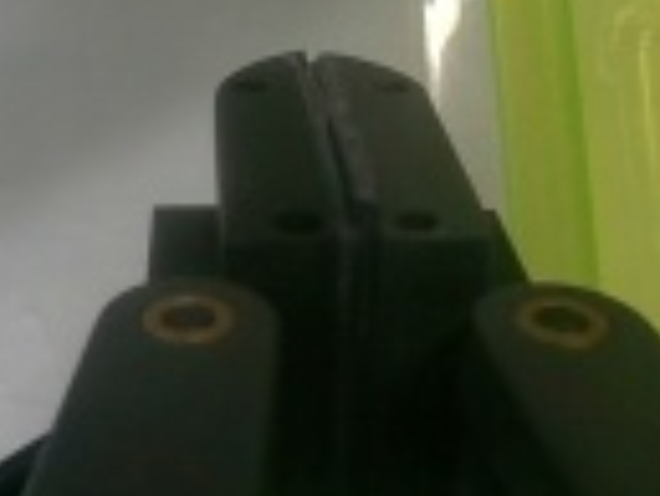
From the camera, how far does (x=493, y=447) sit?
7.4 centimetres

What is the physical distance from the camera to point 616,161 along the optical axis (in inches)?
5.32

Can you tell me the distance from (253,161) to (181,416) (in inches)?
1.19

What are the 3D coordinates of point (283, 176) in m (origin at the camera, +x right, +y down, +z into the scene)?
(-0.004, -0.006, 0.089)

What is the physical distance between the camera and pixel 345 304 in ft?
0.270

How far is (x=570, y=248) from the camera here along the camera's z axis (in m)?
0.129

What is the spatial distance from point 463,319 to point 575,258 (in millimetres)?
50

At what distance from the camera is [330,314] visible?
8.2cm

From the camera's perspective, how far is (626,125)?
0.446 ft

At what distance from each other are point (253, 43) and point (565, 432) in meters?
0.084

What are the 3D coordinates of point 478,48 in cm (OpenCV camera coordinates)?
(1.8, -2.4, 13.6)

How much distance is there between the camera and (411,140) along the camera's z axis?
95 millimetres

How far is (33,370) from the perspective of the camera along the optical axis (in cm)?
13.4

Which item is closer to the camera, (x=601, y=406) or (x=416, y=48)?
(x=601, y=406)

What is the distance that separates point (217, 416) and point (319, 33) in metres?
0.083

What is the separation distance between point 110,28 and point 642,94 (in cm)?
6.6

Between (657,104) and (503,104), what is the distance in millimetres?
21

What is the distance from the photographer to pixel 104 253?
13.6 centimetres

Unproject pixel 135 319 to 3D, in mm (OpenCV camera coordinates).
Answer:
(-13, 5, 75)
